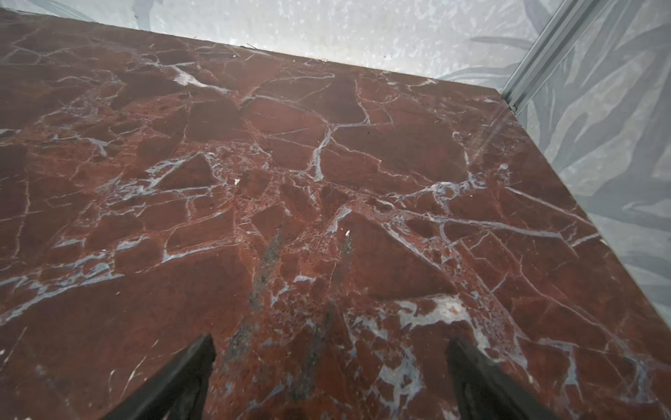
**Which of these is closer to the viewer: point [528, 238] or point [433, 80]?**
point [528, 238]

**is point [567, 19] more distant from the lens than point [535, 211]**
Yes

**Who is nearer to the camera, point [443, 60] or point [336, 124]?**
point [336, 124]

**How far away does point [279, 218] sit from the point where this was shot? Answer in inches. Leave out the unit.**
7.4

**How much is the distance from point [528, 238] to point [336, 124]? Answer in inches. Leave out the unit.**
8.4

**Please compute the straight-line distance between point [535, 211] and point [567, 19]. Answer in inches. Leave out the unit.**
11.8

